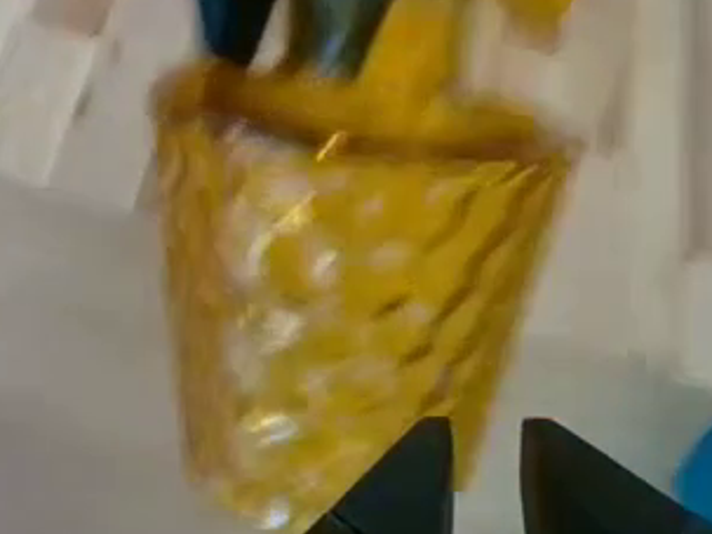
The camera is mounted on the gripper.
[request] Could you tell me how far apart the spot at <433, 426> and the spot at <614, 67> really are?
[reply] 0.447 m
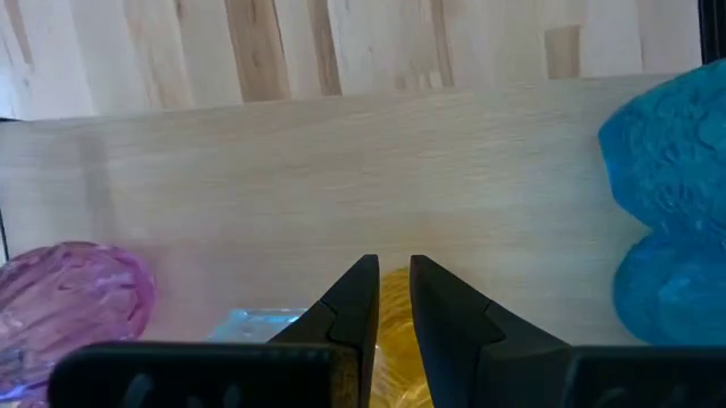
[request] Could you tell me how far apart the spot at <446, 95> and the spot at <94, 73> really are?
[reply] 0.321 m
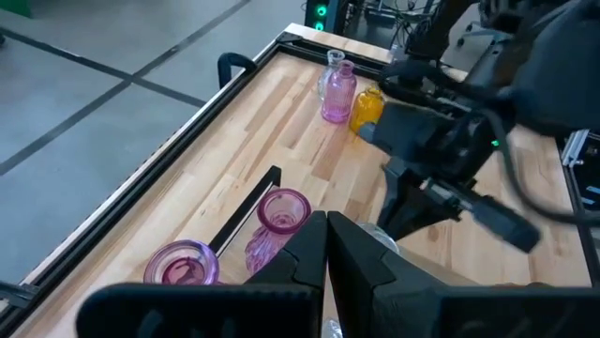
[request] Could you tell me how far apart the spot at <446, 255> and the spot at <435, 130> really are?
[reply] 0.355 m
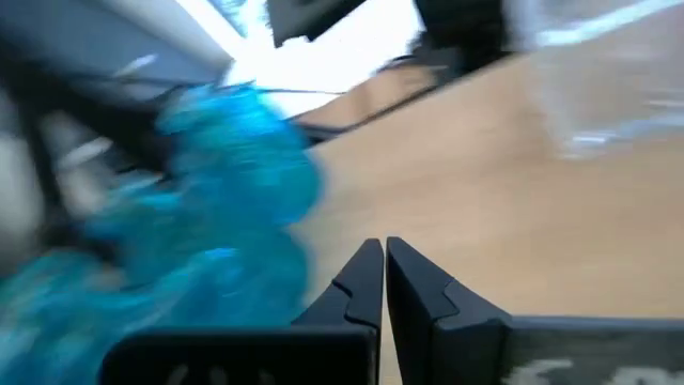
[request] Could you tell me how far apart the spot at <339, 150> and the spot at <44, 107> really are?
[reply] 0.278 m
